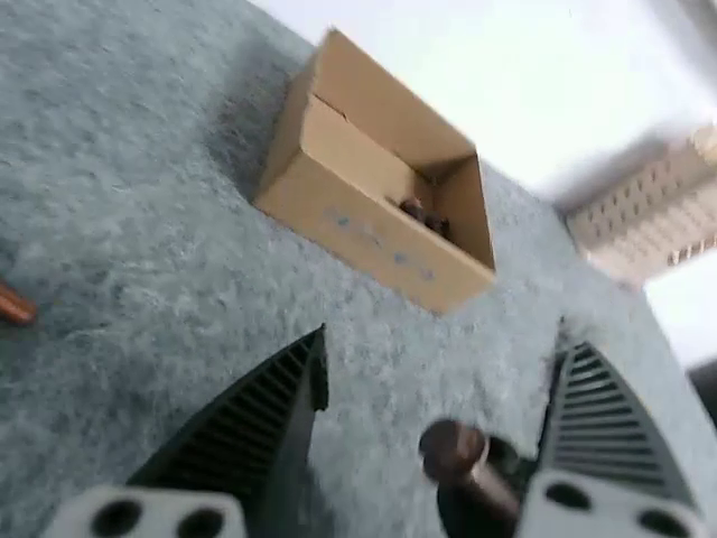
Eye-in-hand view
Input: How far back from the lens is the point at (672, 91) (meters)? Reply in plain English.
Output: Looks like 0.528 m.
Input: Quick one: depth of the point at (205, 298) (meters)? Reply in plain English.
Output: Maybe 0.231 m.
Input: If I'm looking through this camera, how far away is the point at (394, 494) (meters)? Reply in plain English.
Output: The depth is 0.241 m.
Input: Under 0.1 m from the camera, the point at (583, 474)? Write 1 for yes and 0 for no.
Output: 1
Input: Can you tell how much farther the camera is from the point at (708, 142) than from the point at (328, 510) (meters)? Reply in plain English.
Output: Roughly 0.353 m farther from the camera.
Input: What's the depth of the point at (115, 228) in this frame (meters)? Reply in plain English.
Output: 0.221 m, roughly.
